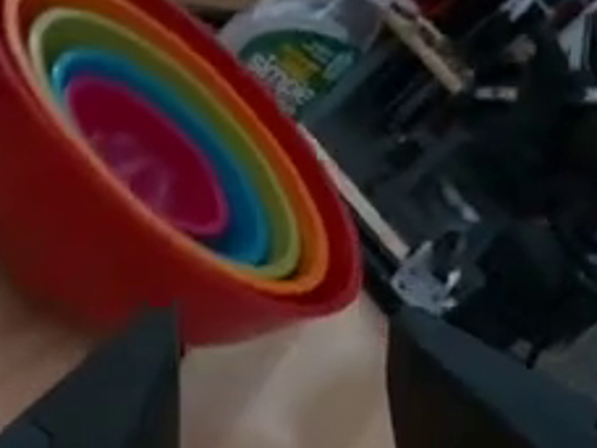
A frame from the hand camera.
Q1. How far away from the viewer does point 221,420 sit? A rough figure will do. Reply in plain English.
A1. Its depth is about 479mm.

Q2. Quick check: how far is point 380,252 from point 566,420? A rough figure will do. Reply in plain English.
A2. Best guess: 754mm.

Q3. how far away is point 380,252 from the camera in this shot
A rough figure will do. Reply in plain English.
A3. Close to 828mm.

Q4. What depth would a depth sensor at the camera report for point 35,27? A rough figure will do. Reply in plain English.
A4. Point 35,27 sits about 413mm away.

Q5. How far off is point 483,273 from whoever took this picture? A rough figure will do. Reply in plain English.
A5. It's about 777mm away.

